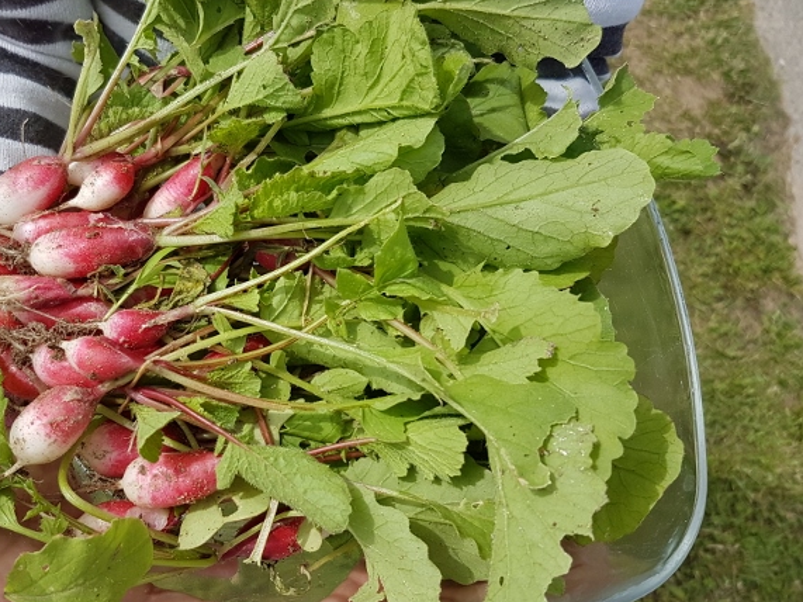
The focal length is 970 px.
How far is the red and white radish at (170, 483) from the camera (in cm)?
37.3
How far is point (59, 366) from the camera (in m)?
0.387
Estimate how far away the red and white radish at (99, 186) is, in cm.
39.3
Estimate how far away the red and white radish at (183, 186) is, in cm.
39.5
